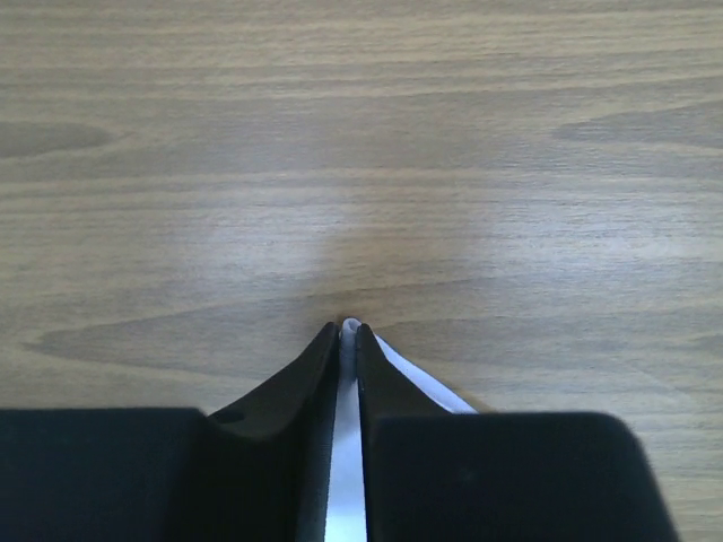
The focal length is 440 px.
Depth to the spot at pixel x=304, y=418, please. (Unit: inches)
~2.9 inches
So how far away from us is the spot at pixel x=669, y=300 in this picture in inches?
~5.9 inches
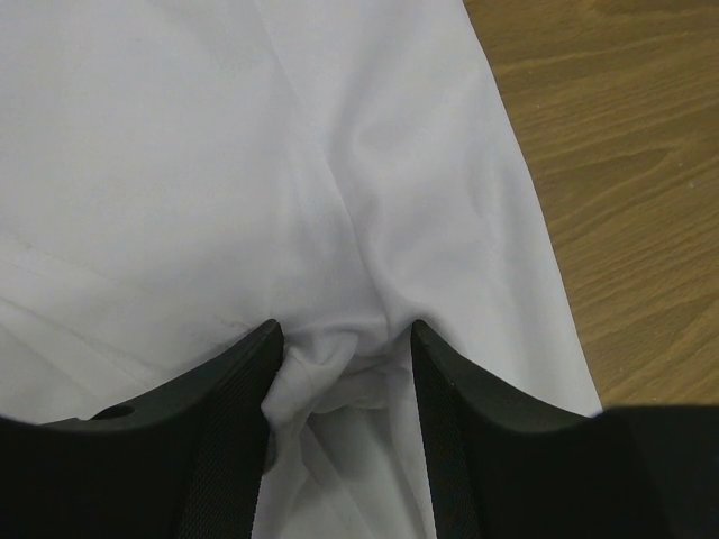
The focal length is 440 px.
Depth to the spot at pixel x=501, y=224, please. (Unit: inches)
~6.8 inches
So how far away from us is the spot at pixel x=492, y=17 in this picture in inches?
~7.2 inches
